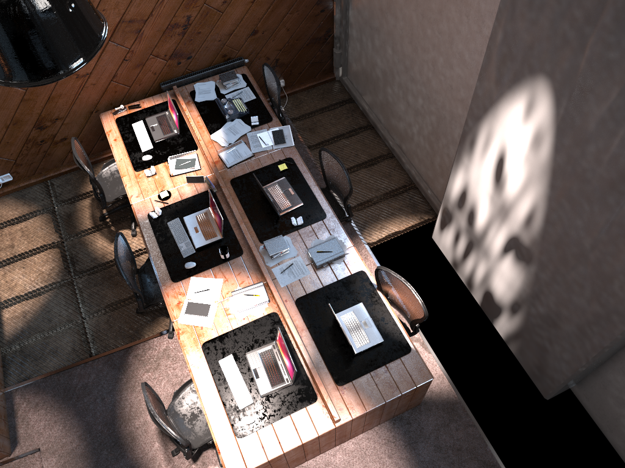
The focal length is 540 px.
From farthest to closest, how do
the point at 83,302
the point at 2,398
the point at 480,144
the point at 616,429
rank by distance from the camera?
the point at 83,302
the point at 2,398
the point at 616,429
the point at 480,144

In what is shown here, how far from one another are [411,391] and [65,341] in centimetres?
339

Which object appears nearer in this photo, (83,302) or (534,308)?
(534,308)

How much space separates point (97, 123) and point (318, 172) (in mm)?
2590

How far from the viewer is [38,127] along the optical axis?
5.90 meters

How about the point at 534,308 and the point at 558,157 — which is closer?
the point at 558,157

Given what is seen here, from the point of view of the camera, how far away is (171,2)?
214 inches

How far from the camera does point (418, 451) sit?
15.3ft

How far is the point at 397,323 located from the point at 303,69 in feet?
12.5

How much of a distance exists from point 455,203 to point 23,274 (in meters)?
4.51

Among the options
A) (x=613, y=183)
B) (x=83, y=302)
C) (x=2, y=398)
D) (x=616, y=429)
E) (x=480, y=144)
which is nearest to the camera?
(x=613, y=183)

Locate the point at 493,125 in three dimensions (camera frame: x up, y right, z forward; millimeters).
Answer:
(786, 1313, 3927)

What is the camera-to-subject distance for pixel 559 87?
10.4ft

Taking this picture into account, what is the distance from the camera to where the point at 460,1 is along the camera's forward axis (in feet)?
14.0

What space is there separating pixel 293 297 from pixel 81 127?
3341mm

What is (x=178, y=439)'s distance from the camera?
12.5 ft

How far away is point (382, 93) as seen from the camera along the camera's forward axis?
6262mm

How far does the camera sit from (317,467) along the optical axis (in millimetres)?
4629

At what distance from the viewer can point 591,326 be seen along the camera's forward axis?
148 inches

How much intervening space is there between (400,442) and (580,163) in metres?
2.81

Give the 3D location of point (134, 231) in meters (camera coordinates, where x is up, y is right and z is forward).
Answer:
(0.03, -1.96, 5.95)

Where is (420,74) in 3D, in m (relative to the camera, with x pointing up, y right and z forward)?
(1.56, 1.06, 5.28)

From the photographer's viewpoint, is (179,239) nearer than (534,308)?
No
